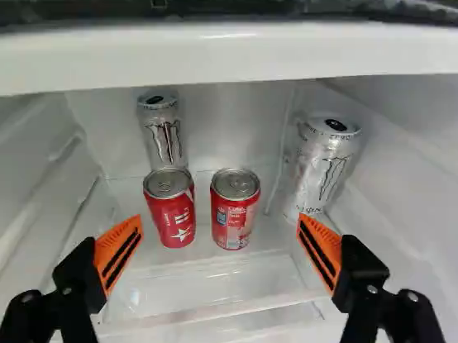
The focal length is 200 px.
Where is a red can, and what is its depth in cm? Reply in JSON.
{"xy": [169, 186], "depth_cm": 21.6}
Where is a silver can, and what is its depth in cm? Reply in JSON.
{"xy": [157, 107], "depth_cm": 25.4}
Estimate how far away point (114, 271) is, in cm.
13.6
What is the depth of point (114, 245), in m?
0.136
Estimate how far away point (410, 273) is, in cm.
19.0
